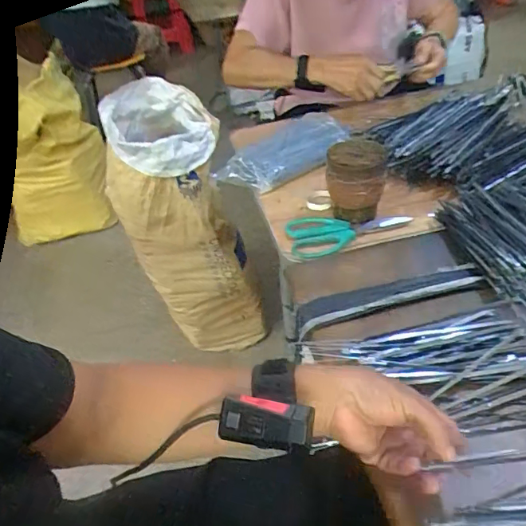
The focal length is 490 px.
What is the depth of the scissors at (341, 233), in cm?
72.2
